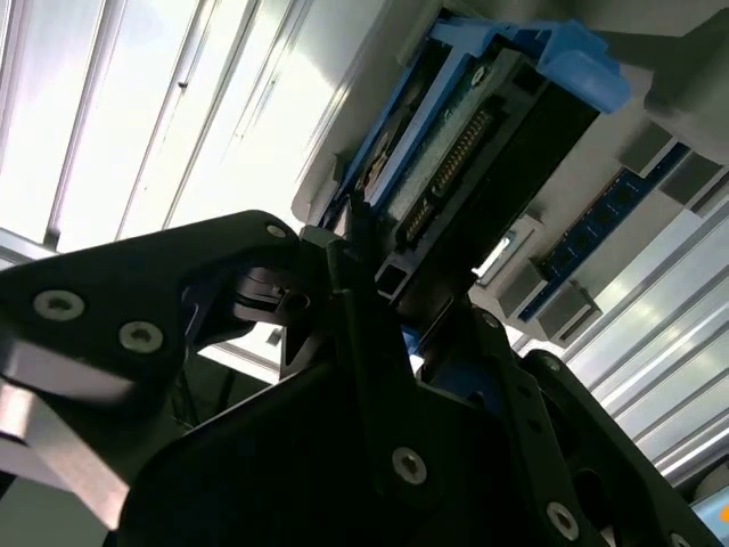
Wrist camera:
(1) Find the depth of pixel <366, 207>. Give it in centimetres.
Solution: That's 15.7 cm.
(2) How far do you reckon pixel <344, 187> is from pixel <92, 408>, in centimetres?
Solution: 16.7 cm or so.
(3) How far from the camera would you say pixel <327, 82> is, in centimetres?
Solution: I'd say 24.3 cm.
(4) What's the as-the-crow-flies distance from pixel <653, 158> to pixel <358, 24>, in centimetres?
Solution: Just about 17.1 cm.
(5) Next: depth of pixel <344, 187> minus depth of pixel <92, 408>. Give it in centimetres.
Solution: Roughly 15.3 cm.
